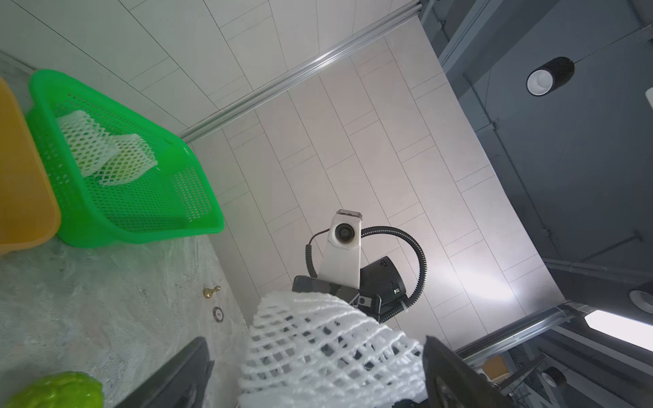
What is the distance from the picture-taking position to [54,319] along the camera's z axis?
0.277m

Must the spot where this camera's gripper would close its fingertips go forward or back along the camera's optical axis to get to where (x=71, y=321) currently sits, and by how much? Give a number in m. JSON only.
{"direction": "forward", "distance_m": 0.197}

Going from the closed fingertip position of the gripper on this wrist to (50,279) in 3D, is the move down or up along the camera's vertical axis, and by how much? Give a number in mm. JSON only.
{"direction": "down", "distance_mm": 26}

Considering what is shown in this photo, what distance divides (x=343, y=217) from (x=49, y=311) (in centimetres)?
37.0

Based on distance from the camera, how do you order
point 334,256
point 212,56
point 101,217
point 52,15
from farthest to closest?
1. point 212,56
2. point 52,15
3. point 101,217
4. point 334,256

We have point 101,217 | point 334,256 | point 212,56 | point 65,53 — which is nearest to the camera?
point 334,256

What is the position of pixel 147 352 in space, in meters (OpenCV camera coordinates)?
(-0.273, 0.207, 0.366)

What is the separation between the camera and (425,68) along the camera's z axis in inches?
28.55

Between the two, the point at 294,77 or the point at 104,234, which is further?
the point at 294,77

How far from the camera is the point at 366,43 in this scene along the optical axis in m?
0.727

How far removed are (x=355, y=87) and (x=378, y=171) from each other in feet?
0.882

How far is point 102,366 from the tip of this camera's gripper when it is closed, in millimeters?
379

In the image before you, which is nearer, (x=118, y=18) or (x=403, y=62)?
(x=118, y=18)

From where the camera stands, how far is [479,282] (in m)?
0.704

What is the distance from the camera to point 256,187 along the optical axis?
760mm

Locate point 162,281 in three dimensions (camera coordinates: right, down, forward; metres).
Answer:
(-0.311, 0.127, 0.460)

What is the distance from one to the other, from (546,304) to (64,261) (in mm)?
1124

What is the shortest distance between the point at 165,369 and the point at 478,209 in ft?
2.765

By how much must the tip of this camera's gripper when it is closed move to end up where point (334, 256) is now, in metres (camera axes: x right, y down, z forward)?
(0.019, -0.004, 0.170)

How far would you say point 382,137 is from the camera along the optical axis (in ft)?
2.407

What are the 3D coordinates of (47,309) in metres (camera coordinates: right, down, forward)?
(-0.325, 0.106, 0.274)

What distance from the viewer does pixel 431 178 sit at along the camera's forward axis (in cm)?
72.0

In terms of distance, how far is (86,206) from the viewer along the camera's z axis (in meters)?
0.279

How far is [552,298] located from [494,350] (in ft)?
0.770

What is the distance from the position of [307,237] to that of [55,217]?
0.558 metres

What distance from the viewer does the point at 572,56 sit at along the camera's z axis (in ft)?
5.416

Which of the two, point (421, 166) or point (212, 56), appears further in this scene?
point (421, 166)
